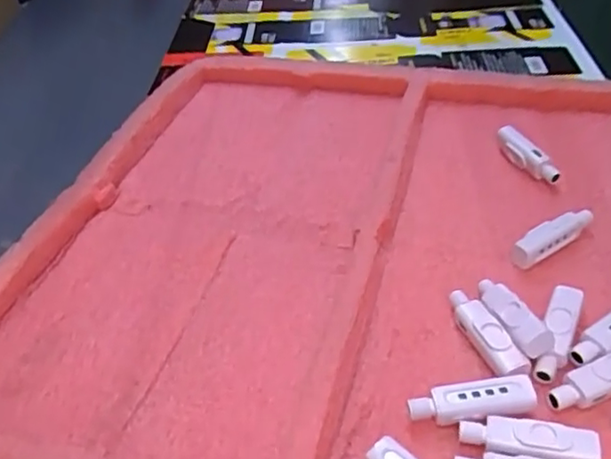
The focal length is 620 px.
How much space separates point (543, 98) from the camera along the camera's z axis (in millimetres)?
474

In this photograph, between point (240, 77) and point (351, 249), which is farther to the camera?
point (240, 77)

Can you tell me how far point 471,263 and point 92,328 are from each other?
217mm

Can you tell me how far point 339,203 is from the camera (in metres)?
0.405

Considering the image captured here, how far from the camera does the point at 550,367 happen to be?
0.964ft

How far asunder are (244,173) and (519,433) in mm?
245

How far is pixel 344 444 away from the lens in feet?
0.925

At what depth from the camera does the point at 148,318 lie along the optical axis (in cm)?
34.3

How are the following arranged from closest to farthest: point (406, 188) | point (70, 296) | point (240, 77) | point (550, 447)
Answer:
point (550, 447) → point (70, 296) → point (406, 188) → point (240, 77)

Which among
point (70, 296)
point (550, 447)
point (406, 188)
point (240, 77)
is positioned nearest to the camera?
point (550, 447)

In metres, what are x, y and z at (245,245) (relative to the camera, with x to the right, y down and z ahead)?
(-0.037, 0.010, 0.383)

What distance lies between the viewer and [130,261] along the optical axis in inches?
14.77

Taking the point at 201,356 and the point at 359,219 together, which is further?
the point at 359,219

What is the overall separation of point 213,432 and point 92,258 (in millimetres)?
149

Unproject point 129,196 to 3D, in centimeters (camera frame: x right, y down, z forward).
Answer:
(-12.0, -2.3, 42.3)

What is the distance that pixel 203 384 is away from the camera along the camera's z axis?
30.8 cm

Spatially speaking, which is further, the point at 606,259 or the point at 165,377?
the point at 606,259

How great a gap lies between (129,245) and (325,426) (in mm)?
179

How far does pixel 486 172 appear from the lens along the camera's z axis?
41.5 cm

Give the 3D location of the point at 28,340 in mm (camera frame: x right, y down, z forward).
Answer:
(-150, 60, 339)

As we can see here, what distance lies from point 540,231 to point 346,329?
0.131m

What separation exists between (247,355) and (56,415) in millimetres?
94

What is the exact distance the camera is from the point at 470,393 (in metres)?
0.278
